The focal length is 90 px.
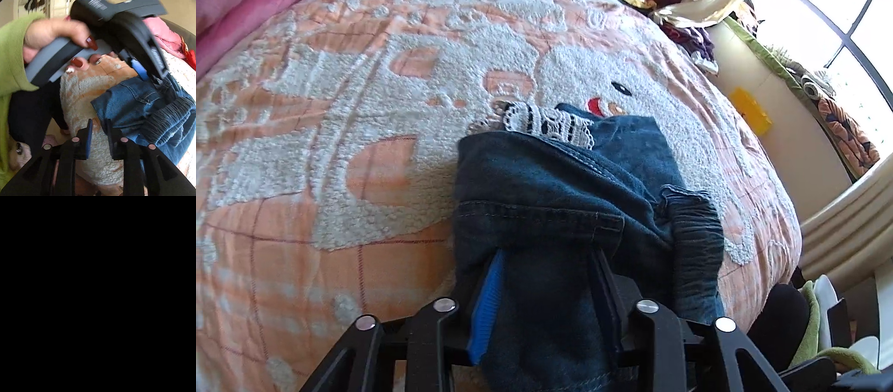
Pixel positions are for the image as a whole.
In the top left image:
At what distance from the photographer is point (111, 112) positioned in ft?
0.411

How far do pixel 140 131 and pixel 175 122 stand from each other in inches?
2.04

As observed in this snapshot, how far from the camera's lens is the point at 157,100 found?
12.5cm

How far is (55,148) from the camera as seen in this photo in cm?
6.8

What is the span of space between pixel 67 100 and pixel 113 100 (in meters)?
0.132

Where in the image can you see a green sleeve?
(1, 60)

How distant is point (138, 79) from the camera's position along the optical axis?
0.534ft

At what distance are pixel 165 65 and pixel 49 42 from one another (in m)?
0.123

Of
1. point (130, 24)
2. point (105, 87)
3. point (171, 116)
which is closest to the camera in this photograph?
point (130, 24)

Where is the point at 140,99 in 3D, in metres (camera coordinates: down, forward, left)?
(0.003, 0.127, -0.063)

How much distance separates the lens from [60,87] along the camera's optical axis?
0.836 ft

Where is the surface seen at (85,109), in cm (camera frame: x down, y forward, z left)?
(2.2, 18.3, 2.5)

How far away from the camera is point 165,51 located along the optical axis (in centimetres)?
50.4

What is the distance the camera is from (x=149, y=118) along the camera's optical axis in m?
0.107

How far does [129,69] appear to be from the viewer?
0.231 metres

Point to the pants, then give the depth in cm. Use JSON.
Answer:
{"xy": [152, 108], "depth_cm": 11.9}

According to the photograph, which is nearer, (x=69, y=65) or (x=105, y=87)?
(x=69, y=65)

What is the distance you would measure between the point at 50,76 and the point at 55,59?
0.072 feet

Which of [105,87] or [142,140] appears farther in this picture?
[105,87]
